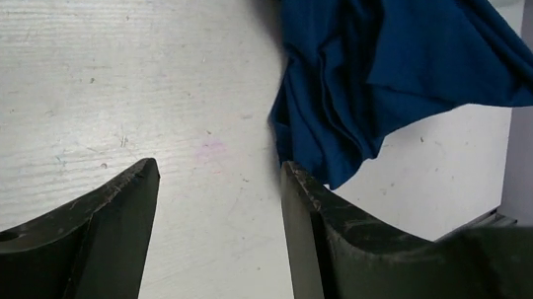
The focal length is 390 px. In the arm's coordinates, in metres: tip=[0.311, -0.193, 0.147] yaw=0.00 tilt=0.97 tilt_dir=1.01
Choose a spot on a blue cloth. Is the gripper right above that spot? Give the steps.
Blue cloth: pixel (393, 41)
Spot straight below the gripper: (105, 133)
Offset right in the picture ≈ 0.214 m
Offset up in the picture ≈ 0.066 m
Picture right, in the arm's axes = (cos(yaw), sin(yaw)) = (cos(0.00), sin(0.00)) = (1.000, 0.000)
Picture up, in the arm's axes = (-sin(yaw), cos(yaw)) = (0.000, 1.000)
Move = offset right × picture right + offset up × picture up = 0.214 × (1.000, 0.000) + 0.066 × (0.000, 1.000) = (0.214, 0.066) m
Goal = tip + move = (0.311, -0.193) + (0.214, 0.066) = (0.525, -0.127) m
Distance to move = √(0.214² + 0.066²) = 0.224 m
Lined up (within 0.02 m)? 0.224 ≥ 0.02, so no
